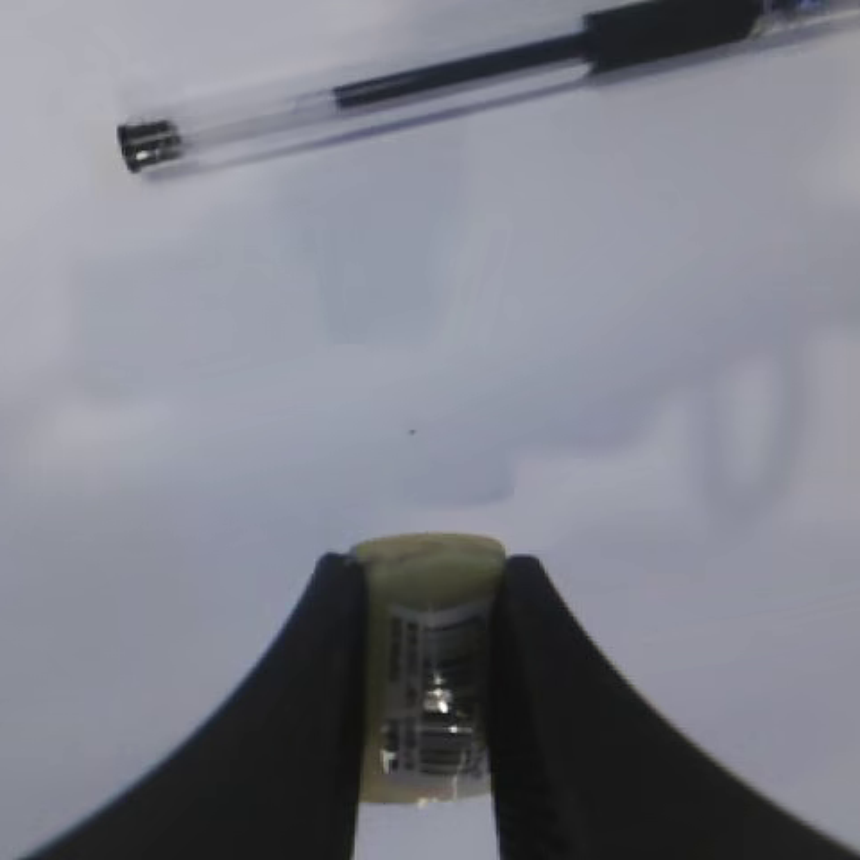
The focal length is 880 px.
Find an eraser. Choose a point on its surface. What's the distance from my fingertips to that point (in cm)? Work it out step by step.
Where the fingertips would meet: pixel (423, 580), depth: about 12.1 cm
Eraser: pixel (423, 688), depth: about 10.5 cm
Forward = object depth - fingertip depth = 10.5 - 12.1 = -1.6 cm
Right of the fingertips: about 0.0 cm
Down from the fingertips: about 0.9 cm
Total distance = sqrt(forward^2 + right^2 + down^2) = sqrt((-1.6)^2 + 0.0^2 + 0.9^2) = 1.8 cm
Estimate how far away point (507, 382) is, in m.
0.176
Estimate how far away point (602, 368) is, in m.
0.179
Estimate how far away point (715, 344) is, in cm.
18.2
